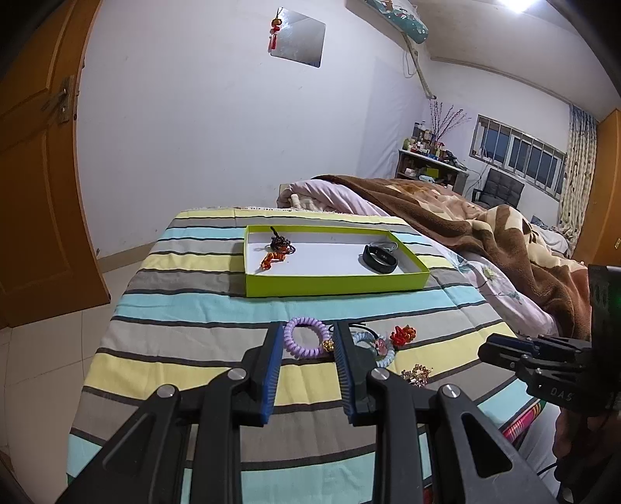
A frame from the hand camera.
**Quick one: depth of the spot at (500, 200)?
[A] 1.8 meters
[B] 1.1 meters**
A

**Is the spot at (376, 118) further away from the camera than the spot at (145, 148)?
[A] Yes
[B] No**
A

**Looking at this photo, what's the depth of the spot at (335, 193)?
[A] 1.5 meters
[B] 0.8 meters**
B

**Depth-wise, the spot at (360, 268) or the spot at (294, 129): which comes first?
[A] the spot at (294, 129)
[B] the spot at (360, 268)**
B

**Is the spot at (247, 154) less than 1.7 meters away from where the picture was taken?
[A] Yes
[B] No**
A

